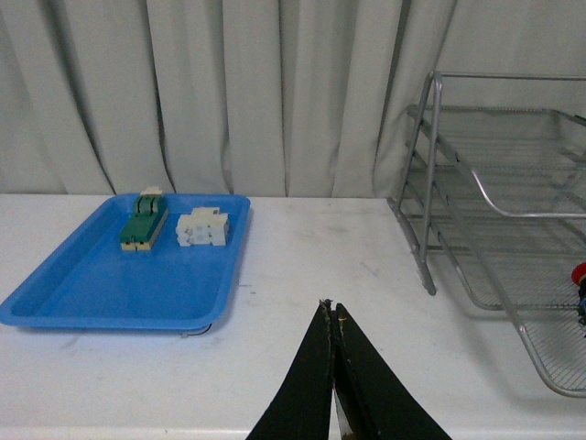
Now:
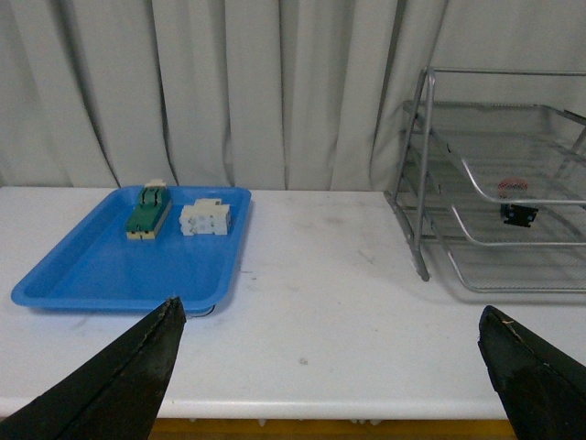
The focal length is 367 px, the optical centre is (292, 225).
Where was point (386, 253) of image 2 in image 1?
[391, 265]
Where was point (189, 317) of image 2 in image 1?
[185, 336]
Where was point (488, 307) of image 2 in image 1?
on the gripper
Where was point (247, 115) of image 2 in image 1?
[246, 121]
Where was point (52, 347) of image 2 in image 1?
[39, 369]
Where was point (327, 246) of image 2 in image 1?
[329, 257]
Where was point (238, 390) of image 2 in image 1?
[235, 417]
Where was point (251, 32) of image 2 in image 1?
[250, 35]
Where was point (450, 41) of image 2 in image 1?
[457, 44]
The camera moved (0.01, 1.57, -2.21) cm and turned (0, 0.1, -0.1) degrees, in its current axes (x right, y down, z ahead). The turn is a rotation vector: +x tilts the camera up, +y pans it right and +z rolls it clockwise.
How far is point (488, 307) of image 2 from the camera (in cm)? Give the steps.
Match in image 1: it moves with the camera, so can't triangulate
Depth ≈ 9.8 cm
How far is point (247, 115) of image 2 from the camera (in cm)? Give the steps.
Match in image 1: (246, 121)
Lens distortion: small
With the camera's turn undone = (246, 121) rotated by (0, -0.1, 0.1) degrees = (246, 121)
Shift in y = 121 − 115 = 6 px, too small to triangulate
Depth ≈ 65.9 cm
